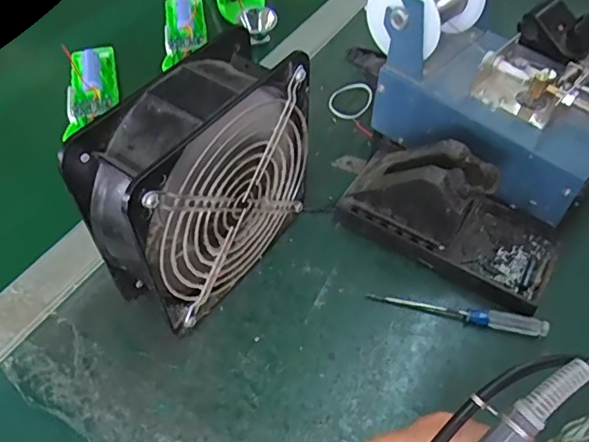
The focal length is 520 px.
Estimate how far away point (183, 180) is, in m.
0.305
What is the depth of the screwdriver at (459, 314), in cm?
36.1
